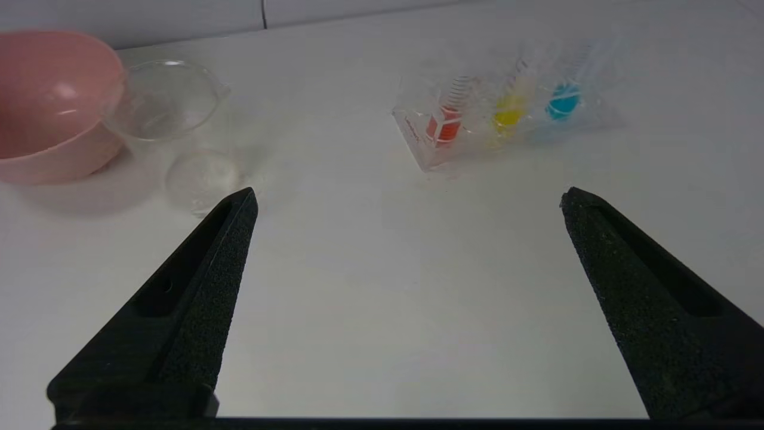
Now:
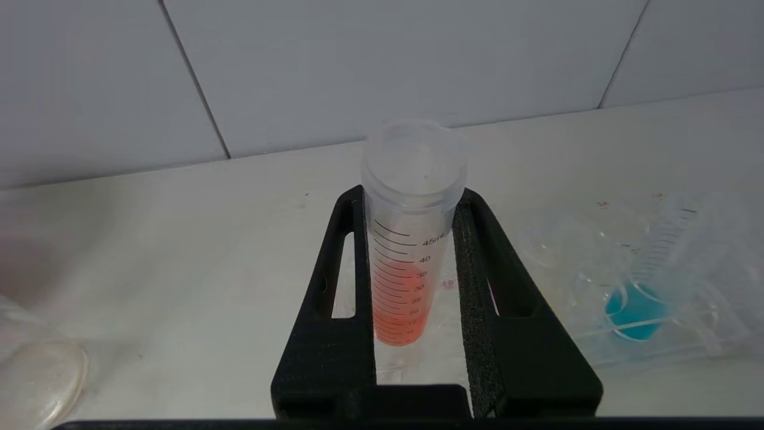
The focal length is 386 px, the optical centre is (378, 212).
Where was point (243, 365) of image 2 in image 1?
[345, 152]
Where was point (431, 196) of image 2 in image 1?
out of view
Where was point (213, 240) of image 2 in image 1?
[288, 83]
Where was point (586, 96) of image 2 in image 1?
out of view
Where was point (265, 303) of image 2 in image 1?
[344, 118]
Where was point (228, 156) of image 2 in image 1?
[265, 26]
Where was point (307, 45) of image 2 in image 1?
out of view
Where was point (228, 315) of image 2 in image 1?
[322, 126]
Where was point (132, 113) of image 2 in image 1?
out of view
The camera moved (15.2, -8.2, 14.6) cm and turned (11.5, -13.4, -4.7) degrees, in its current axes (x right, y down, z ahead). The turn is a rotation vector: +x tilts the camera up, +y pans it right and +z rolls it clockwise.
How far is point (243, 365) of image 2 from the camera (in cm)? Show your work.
Same point in image 1: (345, 152)
Lens distortion: small
With the camera's turn undone = (345, 152) rotated by (-11.5, 13.4, 4.7) degrees = (438, 231)
Shift in x = 438 - 243 = 195 px
Pixels from centre = 438 - 378 = 60 px
Depth = (focal length * move right - pixels from centre * move ahead) / shift = (386 * 15.2 - 60 * 14.6) / 195 = (5867.2 - 876) / 195 = 4991.2 / 195 = 25.6 cm
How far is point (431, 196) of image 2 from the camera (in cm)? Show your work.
Same point in image 1: out of view, so can't triangulate
Depth by eye: about 10.5 cm
